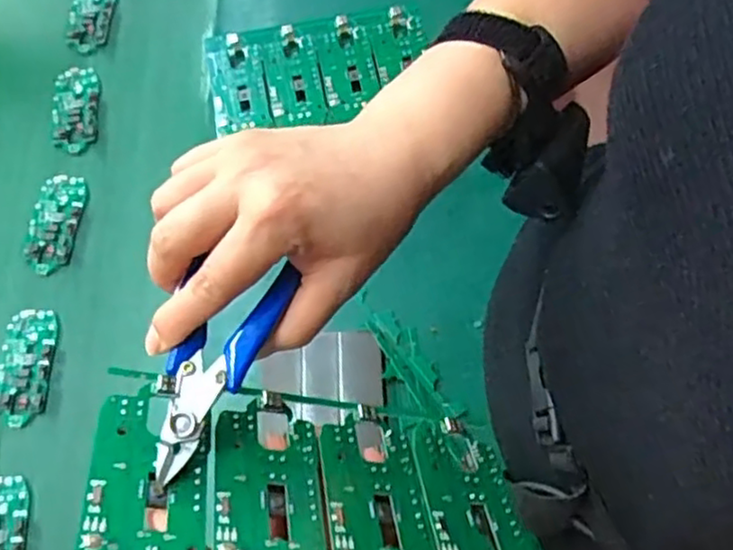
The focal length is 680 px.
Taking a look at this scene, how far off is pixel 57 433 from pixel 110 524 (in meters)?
0.350

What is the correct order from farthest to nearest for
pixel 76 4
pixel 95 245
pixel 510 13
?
pixel 76 4, pixel 95 245, pixel 510 13

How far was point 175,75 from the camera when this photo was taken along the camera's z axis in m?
0.719

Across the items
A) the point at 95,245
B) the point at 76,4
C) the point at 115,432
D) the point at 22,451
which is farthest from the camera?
the point at 76,4

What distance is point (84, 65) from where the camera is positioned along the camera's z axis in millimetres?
675

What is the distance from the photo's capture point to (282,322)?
0.954 ft

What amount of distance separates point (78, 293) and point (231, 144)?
0.373 metres

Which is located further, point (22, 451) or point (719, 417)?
point (22, 451)

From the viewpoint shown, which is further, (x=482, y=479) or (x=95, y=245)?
(x=95, y=245)

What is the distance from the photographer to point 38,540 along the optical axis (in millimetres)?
518

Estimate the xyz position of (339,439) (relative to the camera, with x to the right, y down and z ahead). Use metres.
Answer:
(-0.013, 0.076, 0.318)

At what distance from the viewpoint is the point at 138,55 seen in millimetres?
709

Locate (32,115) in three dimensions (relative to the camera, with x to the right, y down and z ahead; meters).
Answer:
(-0.334, -0.160, 0.670)

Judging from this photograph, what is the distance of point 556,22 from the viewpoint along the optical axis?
332 mm

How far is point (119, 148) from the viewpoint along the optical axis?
659 mm

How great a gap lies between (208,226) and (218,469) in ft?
0.328

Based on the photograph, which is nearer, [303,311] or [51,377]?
[303,311]

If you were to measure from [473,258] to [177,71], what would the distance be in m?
0.378

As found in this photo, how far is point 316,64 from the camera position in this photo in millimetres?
583

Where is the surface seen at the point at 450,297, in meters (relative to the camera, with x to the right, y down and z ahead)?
(0.071, 0.019, 0.586)

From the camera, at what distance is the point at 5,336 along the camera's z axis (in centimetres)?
57.3

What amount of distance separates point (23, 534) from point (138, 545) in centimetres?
34.0

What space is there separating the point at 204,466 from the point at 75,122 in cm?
48.3
